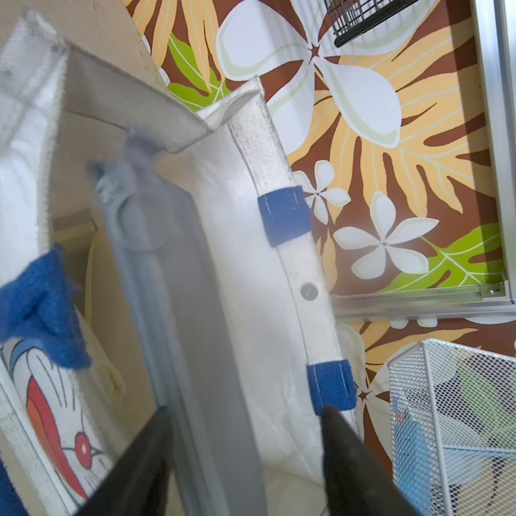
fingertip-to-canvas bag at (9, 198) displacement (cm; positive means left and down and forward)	11.3, -5.0, 7.0
